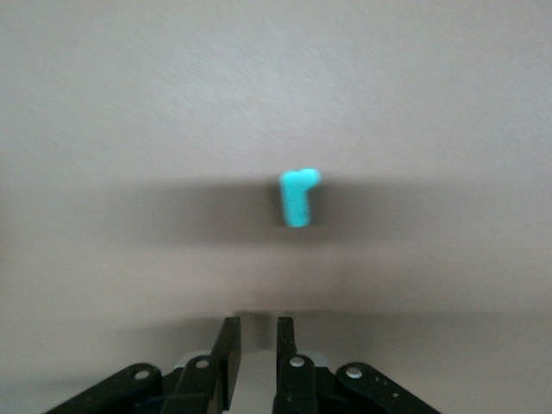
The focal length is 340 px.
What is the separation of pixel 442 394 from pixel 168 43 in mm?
216

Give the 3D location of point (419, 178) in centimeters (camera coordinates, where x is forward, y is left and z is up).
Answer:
(15.4, -6.5, 1.5)

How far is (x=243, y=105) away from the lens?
148mm

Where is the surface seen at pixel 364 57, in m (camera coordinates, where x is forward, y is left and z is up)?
(0.145, -0.037, 0.067)

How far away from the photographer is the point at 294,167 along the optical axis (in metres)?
0.153

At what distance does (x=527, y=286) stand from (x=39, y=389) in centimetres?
25.1

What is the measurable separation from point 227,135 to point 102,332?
11.6 cm

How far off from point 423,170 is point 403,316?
72 millimetres

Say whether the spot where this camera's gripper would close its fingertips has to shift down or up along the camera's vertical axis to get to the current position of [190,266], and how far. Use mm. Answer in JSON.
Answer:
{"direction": "up", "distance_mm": 35}

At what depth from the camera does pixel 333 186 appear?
0.154 m

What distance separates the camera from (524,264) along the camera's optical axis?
6.32 inches

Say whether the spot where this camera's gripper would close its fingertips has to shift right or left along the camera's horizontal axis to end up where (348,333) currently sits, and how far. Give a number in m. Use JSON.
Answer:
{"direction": "right", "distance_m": 0.045}

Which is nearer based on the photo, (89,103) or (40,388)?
(89,103)

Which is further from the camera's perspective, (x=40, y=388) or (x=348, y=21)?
(x=40, y=388)

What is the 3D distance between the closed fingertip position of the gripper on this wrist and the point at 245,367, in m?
0.019

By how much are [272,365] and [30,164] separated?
0.491 feet

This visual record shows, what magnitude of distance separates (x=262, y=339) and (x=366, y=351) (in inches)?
2.08

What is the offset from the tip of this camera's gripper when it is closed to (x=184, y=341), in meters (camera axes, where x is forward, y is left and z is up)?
(0.002, 0.037, -0.004)

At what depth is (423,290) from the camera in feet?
0.534

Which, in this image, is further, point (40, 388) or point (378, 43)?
point (40, 388)

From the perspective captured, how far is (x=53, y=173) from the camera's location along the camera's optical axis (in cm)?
15.3

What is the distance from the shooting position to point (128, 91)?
14.7 centimetres

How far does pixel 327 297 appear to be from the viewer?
0.163 meters

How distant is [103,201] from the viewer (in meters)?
0.155

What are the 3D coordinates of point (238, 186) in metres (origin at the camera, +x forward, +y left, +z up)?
(0.154, 0.018, 0.011)
